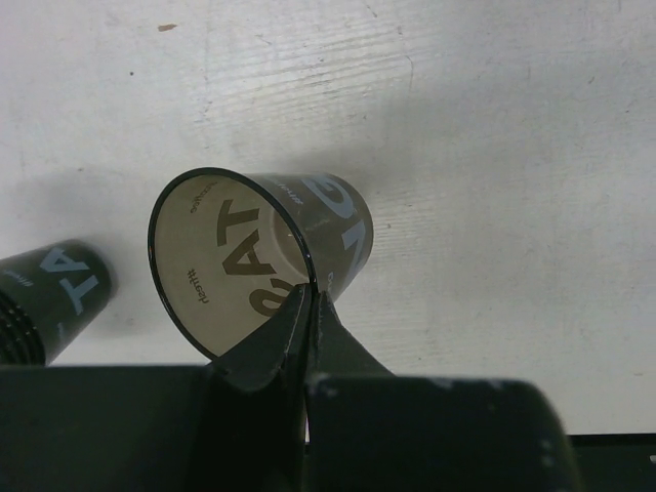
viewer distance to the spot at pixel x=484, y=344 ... 306 mm
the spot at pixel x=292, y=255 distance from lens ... 239 mm
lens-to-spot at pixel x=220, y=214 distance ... 197 mm
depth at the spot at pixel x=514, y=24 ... 229 mm
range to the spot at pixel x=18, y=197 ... 316 mm
